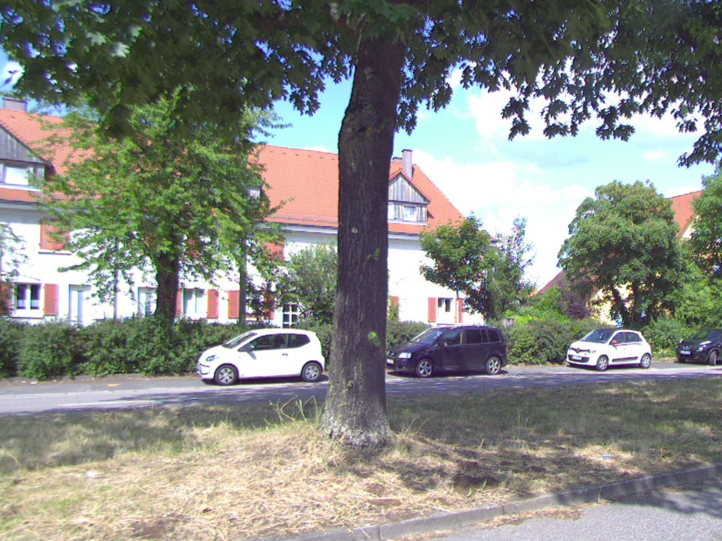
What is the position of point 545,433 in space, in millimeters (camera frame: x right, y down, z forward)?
(2171, 1834, 6855)

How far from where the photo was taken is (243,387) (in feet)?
54.7

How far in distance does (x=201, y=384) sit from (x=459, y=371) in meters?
8.70

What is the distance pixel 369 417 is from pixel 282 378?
45.2 feet

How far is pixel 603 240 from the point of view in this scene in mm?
27809

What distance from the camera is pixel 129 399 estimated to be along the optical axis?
13.7 metres

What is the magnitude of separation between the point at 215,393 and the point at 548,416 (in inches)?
353

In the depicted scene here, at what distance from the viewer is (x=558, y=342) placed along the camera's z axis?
24.2 metres

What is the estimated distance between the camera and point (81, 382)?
17.5 metres

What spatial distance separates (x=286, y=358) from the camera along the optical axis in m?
17.7

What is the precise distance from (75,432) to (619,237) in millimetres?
25381

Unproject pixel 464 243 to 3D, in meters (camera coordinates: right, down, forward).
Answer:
(4.03, -0.99, 23.46)

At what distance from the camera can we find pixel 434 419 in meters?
7.90

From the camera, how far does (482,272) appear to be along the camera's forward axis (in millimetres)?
25224

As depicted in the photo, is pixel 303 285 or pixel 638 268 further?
pixel 638 268

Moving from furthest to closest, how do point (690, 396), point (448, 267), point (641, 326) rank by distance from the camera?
point (641, 326) → point (448, 267) → point (690, 396)

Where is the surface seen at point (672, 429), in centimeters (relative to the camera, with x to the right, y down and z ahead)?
(384, 188, 702)

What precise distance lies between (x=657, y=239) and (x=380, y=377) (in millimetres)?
25689

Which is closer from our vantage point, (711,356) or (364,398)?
(364,398)

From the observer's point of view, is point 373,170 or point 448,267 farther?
point 448,267

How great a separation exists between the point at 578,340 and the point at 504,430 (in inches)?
701

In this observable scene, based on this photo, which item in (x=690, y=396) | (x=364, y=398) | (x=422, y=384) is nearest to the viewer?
(x=364, y=398)

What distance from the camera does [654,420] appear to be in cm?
783
